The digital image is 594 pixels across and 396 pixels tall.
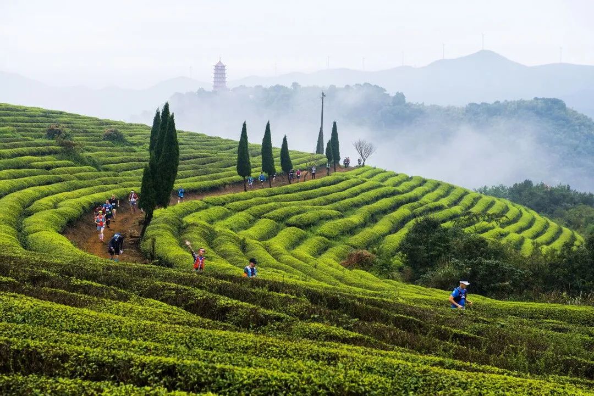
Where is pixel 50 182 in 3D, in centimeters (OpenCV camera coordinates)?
(-2028, -131, 4678)

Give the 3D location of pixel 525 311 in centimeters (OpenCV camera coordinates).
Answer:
(913, 455, 2269)

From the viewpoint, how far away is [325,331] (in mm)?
15070

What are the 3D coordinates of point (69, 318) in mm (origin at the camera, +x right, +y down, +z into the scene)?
(-5307, 2817, 13219)

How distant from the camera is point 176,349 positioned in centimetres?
1155

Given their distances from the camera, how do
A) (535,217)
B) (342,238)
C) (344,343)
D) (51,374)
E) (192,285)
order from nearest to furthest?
(51,374) < (344,343) < (192,285) < (342,238) < (535,217)

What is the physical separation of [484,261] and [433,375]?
82.8 feet

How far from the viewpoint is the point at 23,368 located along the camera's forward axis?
10375 mm

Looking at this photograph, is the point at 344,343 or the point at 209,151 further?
the point at 209,151

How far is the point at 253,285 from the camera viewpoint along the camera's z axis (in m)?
19.7

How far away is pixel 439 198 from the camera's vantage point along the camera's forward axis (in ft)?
243

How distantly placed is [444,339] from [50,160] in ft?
154

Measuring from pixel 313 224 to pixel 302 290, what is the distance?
100 ft

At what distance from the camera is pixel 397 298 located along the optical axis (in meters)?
22.2

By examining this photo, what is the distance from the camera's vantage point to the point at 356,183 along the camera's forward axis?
234 ft

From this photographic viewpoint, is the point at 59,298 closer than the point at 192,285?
Yes

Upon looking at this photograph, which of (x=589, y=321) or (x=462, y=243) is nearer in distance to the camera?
(x=589, y=321)

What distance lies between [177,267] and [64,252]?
525 cm

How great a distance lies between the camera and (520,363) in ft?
46.6

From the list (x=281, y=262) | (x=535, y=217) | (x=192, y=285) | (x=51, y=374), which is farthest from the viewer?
(x=535, y=217)

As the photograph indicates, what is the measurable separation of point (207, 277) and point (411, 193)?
2081 inches

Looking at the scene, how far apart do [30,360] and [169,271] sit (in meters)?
10.9

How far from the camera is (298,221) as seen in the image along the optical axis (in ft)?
160
